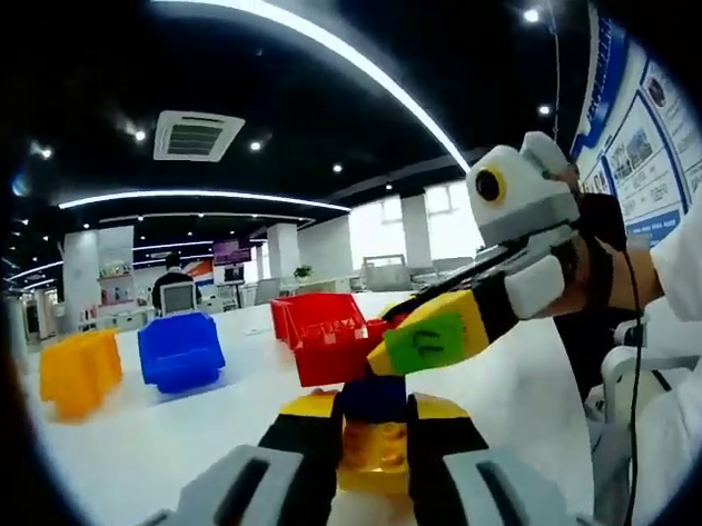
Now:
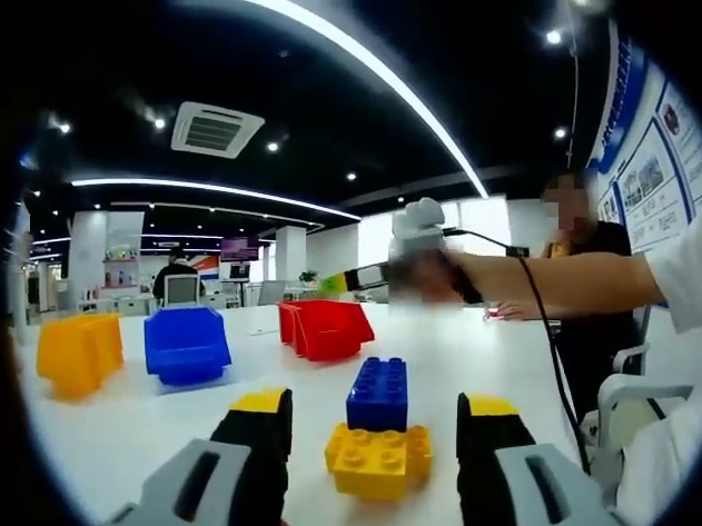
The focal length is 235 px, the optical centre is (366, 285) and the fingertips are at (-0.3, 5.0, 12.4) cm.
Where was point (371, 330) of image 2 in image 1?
[363, 320]
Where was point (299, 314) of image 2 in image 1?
[290, 309]
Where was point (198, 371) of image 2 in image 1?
[194, 377]
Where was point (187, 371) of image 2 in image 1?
[183, 378]
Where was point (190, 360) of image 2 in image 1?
[186, 366]
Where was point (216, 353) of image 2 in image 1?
[210, 356]
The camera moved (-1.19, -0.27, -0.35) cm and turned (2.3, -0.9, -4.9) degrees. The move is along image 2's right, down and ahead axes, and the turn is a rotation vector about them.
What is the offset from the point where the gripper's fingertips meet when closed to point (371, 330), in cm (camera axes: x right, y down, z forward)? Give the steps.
In image 1: (363, 320)
Lens distortion: small
Corrected for the turn = (363, 320) rotated by (-2.3, 0.9, 4.9) degrees = (363, 329)
Disparity in x = 363 - 371 = -8 px, too small to triangulate
Estimated depth ≈ 36.5 cm
Right of the camera = (x - centre x) · depth / focal length = (371 - 366) · 36.5 / 235 = 0.8 cm
Down from the camera = (y - centre y) · depth / focal length = (330 - 285) · 36.5 / 235 = 7.0 cm
Offset = (right, down, depth) - fingertips = (0.8, 7.0, 36.5) - (-0.3, 5.0, 12.4) = (1.1, 2.0, 24.1) cm
Between the fingers? no
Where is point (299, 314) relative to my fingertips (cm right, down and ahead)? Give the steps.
In image 1: (290, 309)
Lens distortion: small
Corrected for the turn = (290, 309) rotated by (-2.3, 0.9, 4.9) degrees = (292, 312)
Disparity in x = 292 - 299 = -7 px, too small to triangulate
Estimated depth ≈ 32.9 cm
Right of the camera ≈ -9.6 cm
Down from the camera ≈ 4.1 cm
Offset = (right, down, depth) - fingertips = (-9.6, 4.1, 32.9) - (-0.3, 5.0, 12.4) = (-9.3, -0.9, 20.5) cm
Between the fingers? no
